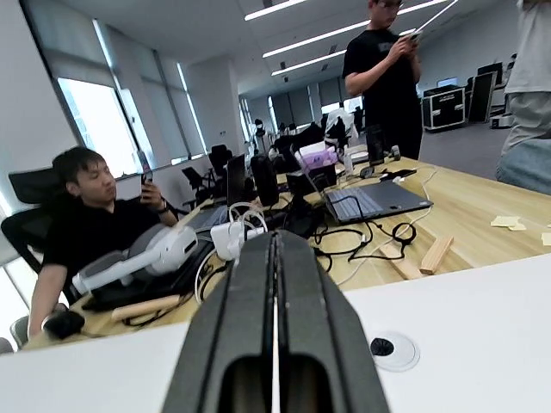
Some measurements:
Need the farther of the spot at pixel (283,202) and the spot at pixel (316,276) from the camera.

The spot at pixel (283,202) is more distant.

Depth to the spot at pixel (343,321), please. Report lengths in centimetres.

6.1 cm.

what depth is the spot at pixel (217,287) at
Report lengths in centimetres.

7.0 cm, roughly.

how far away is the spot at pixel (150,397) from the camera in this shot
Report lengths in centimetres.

About 33.7 cm from the camera.

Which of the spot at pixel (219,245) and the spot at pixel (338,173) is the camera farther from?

The spot at pixel (338,173), by depth.

